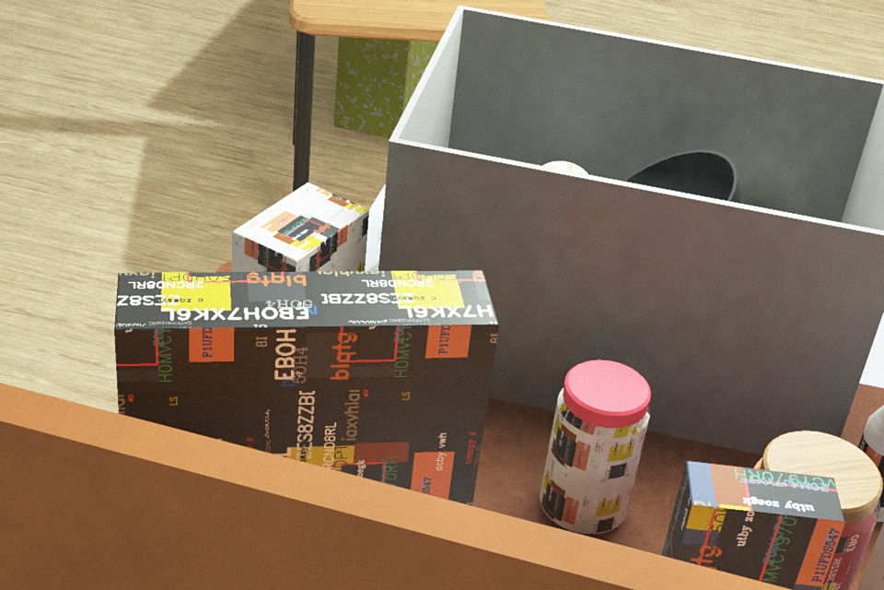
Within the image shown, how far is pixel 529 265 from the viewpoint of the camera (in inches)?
41.94

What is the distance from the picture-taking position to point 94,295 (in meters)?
2.375

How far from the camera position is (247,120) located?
9.573 ft

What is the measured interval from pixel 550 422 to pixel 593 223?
0.184 m

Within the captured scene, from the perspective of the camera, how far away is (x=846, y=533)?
0.890 meters

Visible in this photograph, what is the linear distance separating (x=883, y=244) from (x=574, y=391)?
24.6cm

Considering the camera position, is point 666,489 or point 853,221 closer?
point 666,489

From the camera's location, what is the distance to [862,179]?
1204 mm

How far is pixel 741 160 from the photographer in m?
1.261

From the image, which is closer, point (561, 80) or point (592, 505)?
point (592, 505)

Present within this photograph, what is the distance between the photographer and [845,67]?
341.3cm

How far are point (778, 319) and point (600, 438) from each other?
182 millimetres

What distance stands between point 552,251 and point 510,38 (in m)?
0.271

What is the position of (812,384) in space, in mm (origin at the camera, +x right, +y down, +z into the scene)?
(285, 69, 1072)

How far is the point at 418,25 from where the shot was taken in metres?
2.296

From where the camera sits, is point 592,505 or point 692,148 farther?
point 692,148

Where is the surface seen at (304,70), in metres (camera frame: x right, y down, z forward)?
(-0.230, -0.375, 2.330)

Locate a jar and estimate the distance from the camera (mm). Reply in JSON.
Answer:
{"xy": [595, 446], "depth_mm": 972}
